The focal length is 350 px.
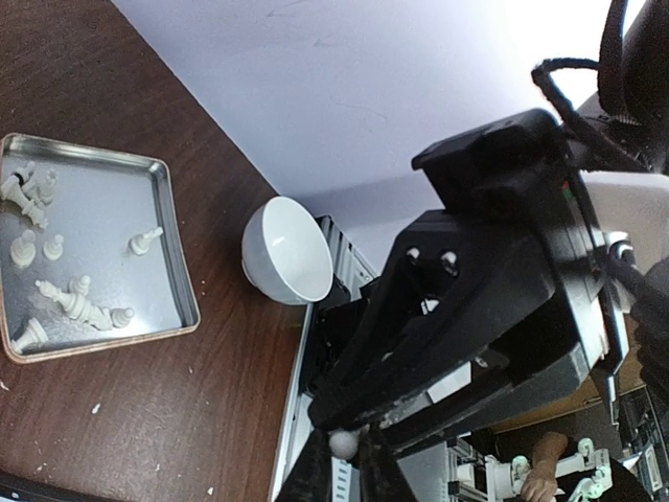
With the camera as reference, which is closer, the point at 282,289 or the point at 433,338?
the point at 433,338

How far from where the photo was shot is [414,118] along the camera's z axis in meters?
0.47

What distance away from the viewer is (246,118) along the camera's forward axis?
1.578 ft

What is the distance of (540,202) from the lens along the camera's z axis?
76 mm

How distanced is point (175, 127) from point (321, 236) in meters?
0.22

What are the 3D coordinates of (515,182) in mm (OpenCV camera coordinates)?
(42, -19, 77)

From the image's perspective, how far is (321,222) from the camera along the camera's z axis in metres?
0.59

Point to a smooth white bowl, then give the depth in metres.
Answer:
(287,251), 0.406 metres

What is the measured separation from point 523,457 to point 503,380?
96.8 cm

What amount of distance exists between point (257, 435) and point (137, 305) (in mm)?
165

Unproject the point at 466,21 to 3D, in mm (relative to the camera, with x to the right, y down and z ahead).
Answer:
(157, -307, 361)

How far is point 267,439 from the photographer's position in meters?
0.31

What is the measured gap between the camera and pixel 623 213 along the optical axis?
0.07m

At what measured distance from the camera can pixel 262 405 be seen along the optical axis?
1.074 ft

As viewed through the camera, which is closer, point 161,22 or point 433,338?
point 433,338

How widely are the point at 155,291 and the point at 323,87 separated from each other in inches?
13.62

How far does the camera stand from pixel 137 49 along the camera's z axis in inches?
12.80
